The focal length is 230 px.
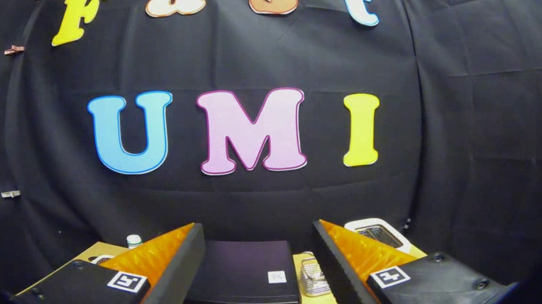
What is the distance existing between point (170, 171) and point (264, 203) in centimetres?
37.3

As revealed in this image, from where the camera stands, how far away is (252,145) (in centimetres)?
82.4

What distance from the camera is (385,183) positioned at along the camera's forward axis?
0.93m

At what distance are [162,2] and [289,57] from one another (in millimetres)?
612

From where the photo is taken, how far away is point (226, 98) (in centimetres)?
78.7

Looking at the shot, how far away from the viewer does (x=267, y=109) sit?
2.667 ft

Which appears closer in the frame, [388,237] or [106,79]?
[388,237]

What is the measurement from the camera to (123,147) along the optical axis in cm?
75.6

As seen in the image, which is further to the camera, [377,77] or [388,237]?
[377,77]

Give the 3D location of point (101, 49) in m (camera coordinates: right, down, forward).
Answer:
(-0.702, -0.466, 0.676)

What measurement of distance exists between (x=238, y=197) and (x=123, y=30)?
906 millimetres

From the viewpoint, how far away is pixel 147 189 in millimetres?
794

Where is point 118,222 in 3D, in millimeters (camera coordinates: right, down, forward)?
(-630, 366, 785)

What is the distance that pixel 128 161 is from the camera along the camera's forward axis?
0.76m

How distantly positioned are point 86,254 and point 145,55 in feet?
2.87

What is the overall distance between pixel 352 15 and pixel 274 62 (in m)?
0.46

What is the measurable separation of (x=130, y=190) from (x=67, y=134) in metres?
0.39

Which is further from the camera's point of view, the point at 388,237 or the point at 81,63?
the point at 81,63

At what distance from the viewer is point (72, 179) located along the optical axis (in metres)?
0.68

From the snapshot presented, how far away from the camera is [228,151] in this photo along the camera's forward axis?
2.690 feet

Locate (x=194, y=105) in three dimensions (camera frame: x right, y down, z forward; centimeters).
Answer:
(-27.0, -18.4, 77.7)
